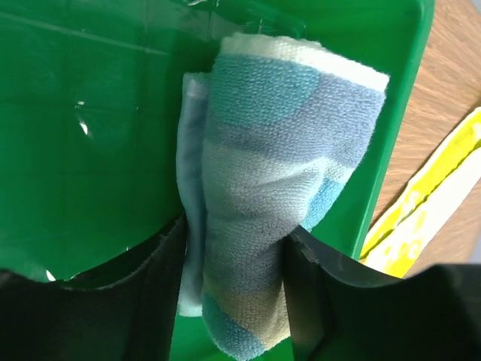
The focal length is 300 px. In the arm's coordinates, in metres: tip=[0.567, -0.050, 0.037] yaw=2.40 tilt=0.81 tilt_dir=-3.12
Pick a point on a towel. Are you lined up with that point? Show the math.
Towel: at (294, 108)
Spot straight below the gripper: (213, 205)
Gap right in the image ≈ -0.007 m, after correcting for the viewing angle (in raw pixels, the point is right of the landing spot)
Gap up in the image ≈ 0.058 m
Image right, in the arm's axes = (cos(yaw), sin(yaw)) = (cos(2.40), sin(2.40)) = (-0.737, 0.675)
Image up, in the arm's axes = (-sin(yaw), cos(yaw)) = (-0.675, -0.737)
Move = gap right · image right + gap up · image up = -0.007 · (-0.737, 0.675) + 0.058 · (-0.675, -0.737) = (-0.034, -0.047) m
New position = tip + move = (0.567, -0.050) + (-0.034, -0.047) = (0.533, -0.097) m
Distance to move = √((-0.034)² + (-0.047)²) = 0.058 m
Lined up (within 0.02 m)? 0.058 ≥ 0.02, so no
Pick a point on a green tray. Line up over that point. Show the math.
Green tray: at (92, 69)
Spot straight below the gripper: (213, 205)
Gap right in the image ≈ -0.052 m
Gap up in the image ≈ 0.070 m
Image right, in the arm's axes = (cos(yaw), sin(yaw)) = (cos(2.40), sin(2.40)) = (-0.737, 0.675)
Image up, in the arm's axes = (-sin(yaw), cos(yaw)) = (-0.675, -0.737)
Move = gap right · image right + gap up · image up = -0.052 · (-0.737, 0.675) + 0.070 · (-0.675, -0.737) = (-0.009, -0.087) m
New position = tip + move = (0.567, -0.050) + (-0.009, -0.087) = (0.558, -0.137) m
Distance to move = √((-0.009)² + (-0.087)²) = 0.087 m
Lined up already (within 0.02 m)? 0.087 ≥ 0.02, so no
